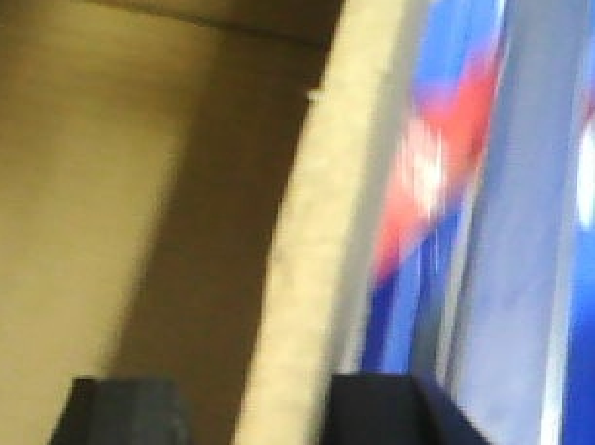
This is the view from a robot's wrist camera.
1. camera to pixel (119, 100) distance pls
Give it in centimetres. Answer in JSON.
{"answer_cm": 30.3}
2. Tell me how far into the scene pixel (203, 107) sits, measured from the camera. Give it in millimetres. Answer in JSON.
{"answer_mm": 308}
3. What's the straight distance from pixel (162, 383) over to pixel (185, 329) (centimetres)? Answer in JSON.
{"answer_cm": 18.9}
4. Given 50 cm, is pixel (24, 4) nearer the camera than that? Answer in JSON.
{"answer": true}
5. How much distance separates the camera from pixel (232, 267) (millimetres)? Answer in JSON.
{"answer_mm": 316}
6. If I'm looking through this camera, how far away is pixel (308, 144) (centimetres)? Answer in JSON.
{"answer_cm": 11.9}
